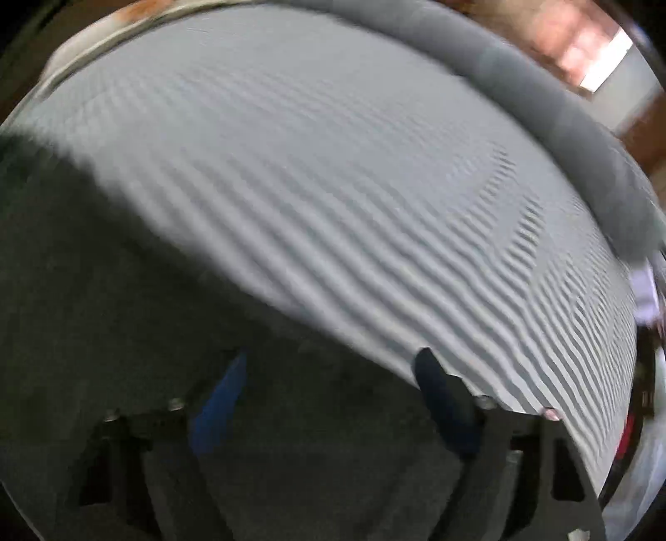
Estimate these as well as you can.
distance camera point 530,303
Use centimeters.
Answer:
I'd estimate 16.8 centimeters.
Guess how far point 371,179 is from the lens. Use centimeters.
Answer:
About 16.7 centimeters from the camera.
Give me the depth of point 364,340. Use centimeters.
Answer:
It's roughly 12.9 centimeters from the lens.
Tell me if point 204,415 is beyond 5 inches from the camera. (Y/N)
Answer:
N
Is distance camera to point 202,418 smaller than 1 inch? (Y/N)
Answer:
N
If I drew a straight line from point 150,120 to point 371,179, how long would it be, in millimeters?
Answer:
The distance is about 202 millimeters.
